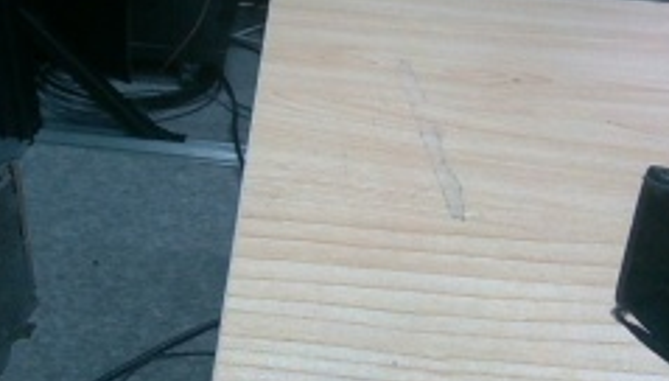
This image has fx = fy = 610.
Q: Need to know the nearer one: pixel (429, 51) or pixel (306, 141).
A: pixel (306, 141)
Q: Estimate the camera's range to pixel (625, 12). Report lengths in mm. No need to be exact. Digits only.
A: 414
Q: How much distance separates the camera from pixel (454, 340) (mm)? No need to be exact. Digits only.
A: 174
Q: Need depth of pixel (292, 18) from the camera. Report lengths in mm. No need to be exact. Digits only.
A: 333
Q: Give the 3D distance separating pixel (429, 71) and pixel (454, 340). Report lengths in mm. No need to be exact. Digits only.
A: 168
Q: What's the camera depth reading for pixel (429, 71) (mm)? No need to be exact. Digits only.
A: 308
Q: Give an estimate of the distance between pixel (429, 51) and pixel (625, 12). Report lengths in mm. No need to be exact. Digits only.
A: 172
